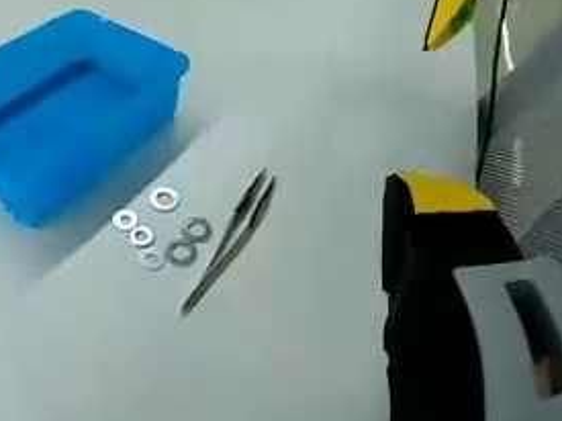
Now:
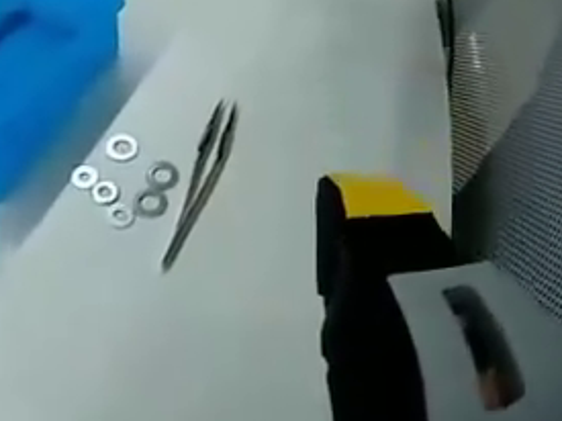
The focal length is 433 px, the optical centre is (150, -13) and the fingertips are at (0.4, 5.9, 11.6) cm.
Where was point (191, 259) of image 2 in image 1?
[214, 306]
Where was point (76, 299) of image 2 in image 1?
[97, 326]
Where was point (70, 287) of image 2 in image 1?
[93, 314]
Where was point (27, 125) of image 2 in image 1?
[79, 166]
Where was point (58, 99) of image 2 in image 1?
[112, 147]
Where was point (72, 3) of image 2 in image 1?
[138, 60]
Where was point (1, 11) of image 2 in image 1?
[69, 57]
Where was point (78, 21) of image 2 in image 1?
[141, 79]
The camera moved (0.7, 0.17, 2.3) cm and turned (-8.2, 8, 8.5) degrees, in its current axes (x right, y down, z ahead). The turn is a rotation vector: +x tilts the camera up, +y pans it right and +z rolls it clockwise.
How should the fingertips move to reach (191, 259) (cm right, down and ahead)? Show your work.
Same point in image 1: (214, 306)
Lens distortion: too large to triangulate
Estimated depth ~ 19.0 cm
Right of the camera ~ 2.1 cm
Down from the camera ~ 14.0 cm
From the fingertips = (right, down, depth) - fingertips = (2.1, 14.0, 19.0) - (0.4, 5.9, 11.6) = (1.7, 8.1, 7.4) cm
Between the fingers? no
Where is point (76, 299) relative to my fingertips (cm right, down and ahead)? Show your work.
Same point in image 1: (97, 326)
Lens distortion: too large to triangulate
Estimated depth ~ 17.1 cm
Right of the camera ~ -3.6 cm
Down from the camera ~ 15.4 cm
From the fingertips = (right, down, depth) - fingertips = (-3.6, 15.4, 17.1) - (0.4, 5.9, 11.6) = (-4.0, 9.5, 5.5) cm
Between the fingers? no
